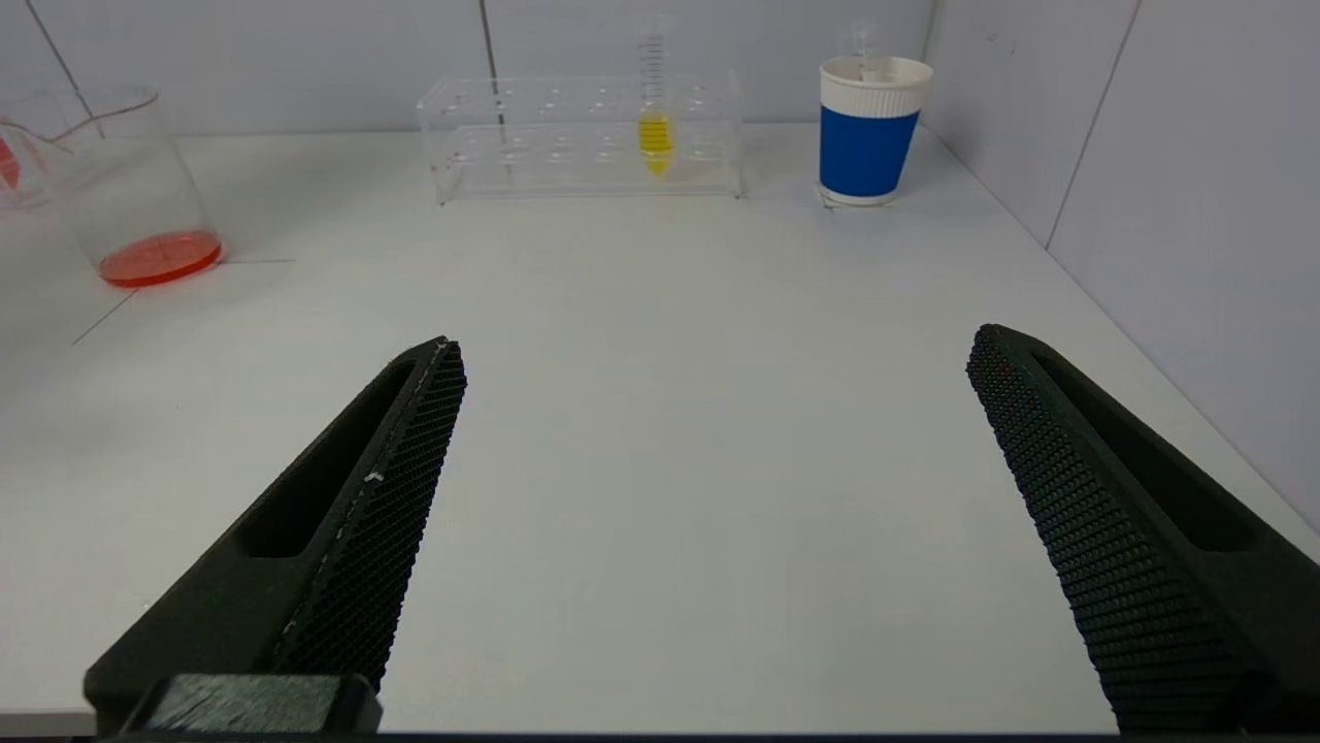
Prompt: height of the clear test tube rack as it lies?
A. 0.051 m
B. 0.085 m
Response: A. 0.051 m

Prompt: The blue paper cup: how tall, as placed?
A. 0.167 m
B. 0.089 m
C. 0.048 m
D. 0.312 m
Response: B. 0.089 m

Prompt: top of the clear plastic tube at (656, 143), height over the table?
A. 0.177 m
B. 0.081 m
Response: B. 0.081 m

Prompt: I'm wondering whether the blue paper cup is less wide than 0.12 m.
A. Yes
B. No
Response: A. Yes

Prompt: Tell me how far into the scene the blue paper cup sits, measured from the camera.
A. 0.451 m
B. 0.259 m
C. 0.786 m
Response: A. 0.451 m

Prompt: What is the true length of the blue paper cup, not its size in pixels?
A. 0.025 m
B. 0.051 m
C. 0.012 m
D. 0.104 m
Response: D. 0.104 m

